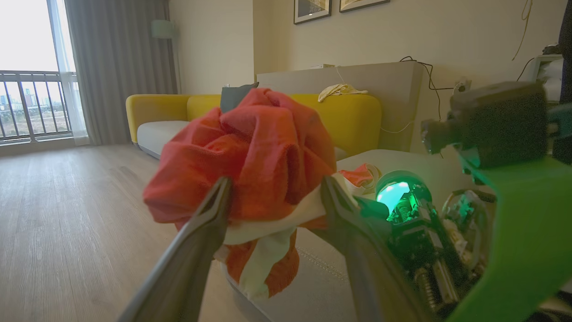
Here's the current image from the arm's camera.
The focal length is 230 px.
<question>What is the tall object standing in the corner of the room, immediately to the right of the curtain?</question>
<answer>A floor lamp</answer>
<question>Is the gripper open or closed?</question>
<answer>The gripper is open, with its two fingers apart.</answer>
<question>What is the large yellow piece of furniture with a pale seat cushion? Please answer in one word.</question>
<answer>Sofa</answer>
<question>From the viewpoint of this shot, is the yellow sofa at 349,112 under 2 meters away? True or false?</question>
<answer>True.</answer>
